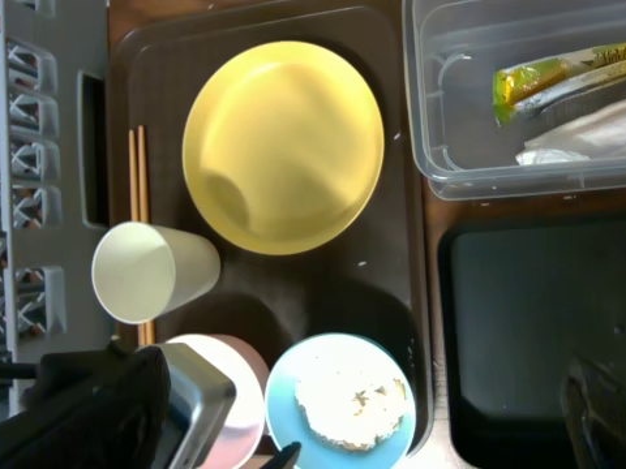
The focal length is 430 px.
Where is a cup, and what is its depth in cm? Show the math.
Position in the image: (157, 266)
Opposite edges: (131, 221), (173, 308)
Apparent size = √((173 - 131)² + (308 - 221)²) = 97 px
True size ≈ 7.4 cm
Depth = focal length · true size / apparent size = 430 · 7.4 / 97 = 32.8 cm
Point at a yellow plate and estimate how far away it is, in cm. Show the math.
Position in the image: (283, 130)
Opposite edges: (283, 42), (283, 253)
Apparent size = 253 - 42 = 211 px
True size ≈ 18.4 cm
Depth = focal length · true size / apparent size = 430 · 18.4 / 211 = 37.5 cm
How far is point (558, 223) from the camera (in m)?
0.335
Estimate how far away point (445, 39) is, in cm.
34.5
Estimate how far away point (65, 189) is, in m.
0.379
